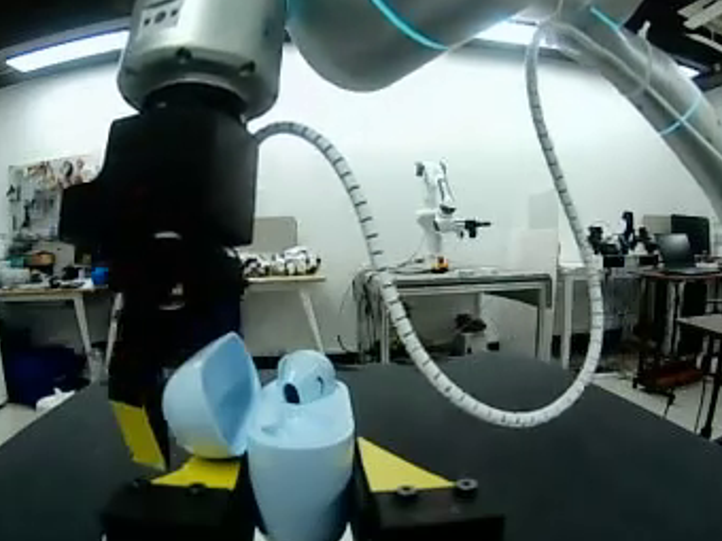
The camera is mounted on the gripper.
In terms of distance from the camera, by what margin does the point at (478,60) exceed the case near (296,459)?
3.14 metres
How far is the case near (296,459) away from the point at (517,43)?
3.70 metres
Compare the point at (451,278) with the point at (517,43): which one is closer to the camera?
the point at (451,278)
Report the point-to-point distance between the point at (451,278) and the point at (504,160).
1.41 metres
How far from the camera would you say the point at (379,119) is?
3.12 metres
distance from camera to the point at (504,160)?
3.22 metres
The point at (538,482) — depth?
0.31 metres
